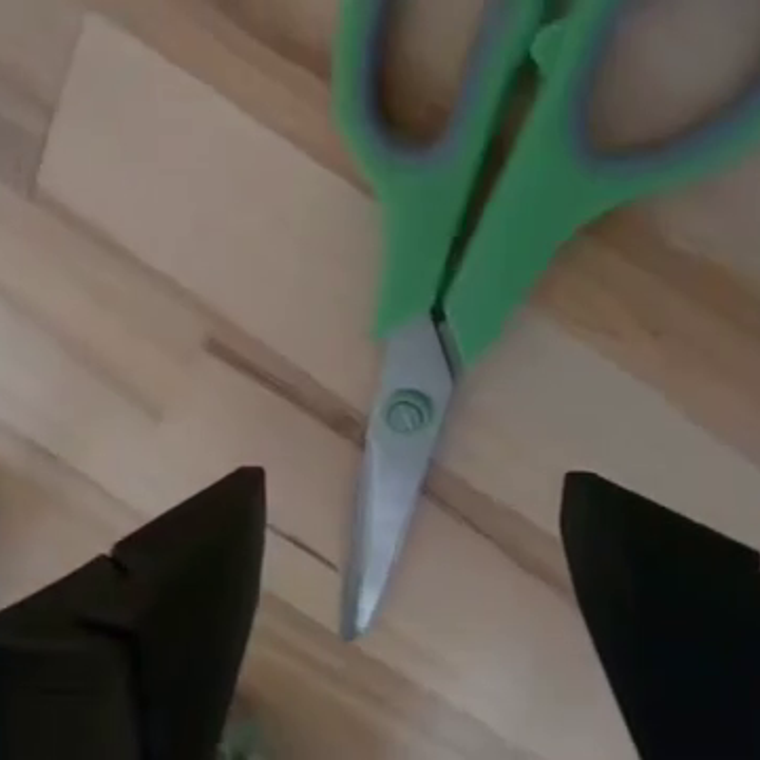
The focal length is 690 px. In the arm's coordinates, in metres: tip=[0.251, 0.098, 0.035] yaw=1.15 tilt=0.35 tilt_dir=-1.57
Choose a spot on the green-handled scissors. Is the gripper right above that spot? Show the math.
Green-handled scissors: pixel (471, 235)
Where the gripper would land: (482, 376)
Gap right in the image ≈ -0.004 m
Gap up in the image ≈ 0.032 m
Image right, in the arm's axes = (cos(yaw), sin(yaw)) = (cos(1.15), sin(1.15)) = (0.408, 0.913)
Image up, in the arm's axes = (-sin(yaw), cos(yaw)) = (-0.913, 0.408)
Move = gap right × image right + gap up × image up = -0.004 × (0.408, 0.913) + 0.032 × (-0.913, 0.408) = (-0.031, 0.009) m
New position = tip + move = (0.251, 0.098) + (-0.031, 0.009) = (0.220, 0.107) m
Distance to move = √((-0.031)² + 0.009²) = 0.032 m
Lined up (within 0.02 m)? 0.032 ≥ 0.02, so no
